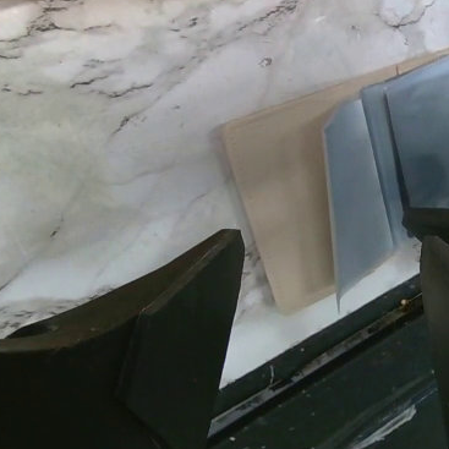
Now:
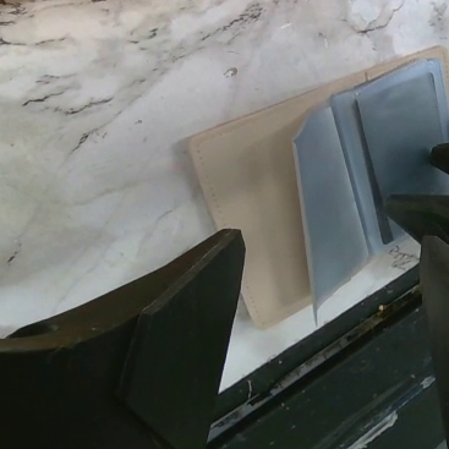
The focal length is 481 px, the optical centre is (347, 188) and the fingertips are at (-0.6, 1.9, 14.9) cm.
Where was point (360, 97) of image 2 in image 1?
[389, 91]
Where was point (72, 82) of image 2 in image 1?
[116, 67]
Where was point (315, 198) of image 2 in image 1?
[342, 189]
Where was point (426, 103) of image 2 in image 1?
out of view
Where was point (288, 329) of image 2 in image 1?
[311, 317]
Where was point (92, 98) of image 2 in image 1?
[134, 83]
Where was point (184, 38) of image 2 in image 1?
[222, 28]
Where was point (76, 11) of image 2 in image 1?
out of view
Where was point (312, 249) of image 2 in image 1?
[337, 239]
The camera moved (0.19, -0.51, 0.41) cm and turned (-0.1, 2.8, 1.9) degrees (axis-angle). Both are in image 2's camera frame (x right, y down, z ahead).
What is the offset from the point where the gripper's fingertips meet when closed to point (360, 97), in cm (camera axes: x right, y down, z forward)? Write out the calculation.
Match in image 1: (389, 91)
Lens distortion: small
Corrected for the turn = (389, 91) rotated by (0.1, -2.8, -1.9) degrees = (362, 89)
Parallax in y = 89 - 97 = -8 px, too small to triangulate
Depth: about 24.2 cm
Right of the camera = (x - centre x) * depth / focal length = (360 - 347) * 24.2 / 481 = 0.7 cm
Down from the camera = (y - centre y) * depth / focal length = (97 - 188) * 24.2 / 481 = -4.6 cm
Offset = (right, down, depth) - fingertips = (0.7, -4.6, 24.2) - (-0.6, 1.9, 14.9) = (1.3, -6.5, 9.3) cm
Is that point where the fingertips would close? no
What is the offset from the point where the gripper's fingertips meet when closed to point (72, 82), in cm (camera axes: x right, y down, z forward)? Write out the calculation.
Match in image 1: (116, 67)
Lens distortion: small
Corrected for the turn = (116, 67) rotated by (0.1, -2.8, -1.9) degrees = (82, 71)
Parallax in y = 71 - 82 = -11 px
Pixels from centre = 71 - 188 = -117 px
Depth = (focal length * move down - pixels from centre * move ahead) / parallax = (481 * (-0.51) - (-117) * 0.41) / (-11) = (-245.31 - (-47.97)) / (-11) = -197.34 / (-11) = 17.9 cm
Right of the camera = (x - centre x) * depth / focal length = (72 - 347) * 17.9 / 481 = -10.2 cm
Down from the camera = (y - centre y) * depth / focal length = (82 - 188) * 17.9 / 481 = -3.9 cm
Offset = (right, down, depth) - fingertips = (-10.2, -3.9, 17.9) - (-0.6, 1.9, 14.9) = (-9.6, -5.8, 3.0) cm
Is that point where the fingertips would close? no
